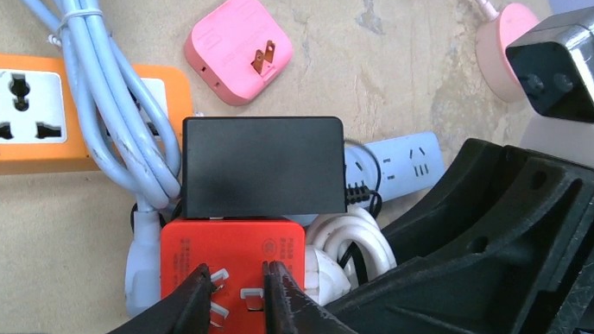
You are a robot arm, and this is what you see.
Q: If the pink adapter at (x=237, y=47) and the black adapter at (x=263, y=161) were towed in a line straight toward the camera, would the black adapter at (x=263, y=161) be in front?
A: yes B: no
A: A
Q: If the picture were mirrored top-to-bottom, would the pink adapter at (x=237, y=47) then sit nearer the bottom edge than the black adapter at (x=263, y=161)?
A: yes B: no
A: A
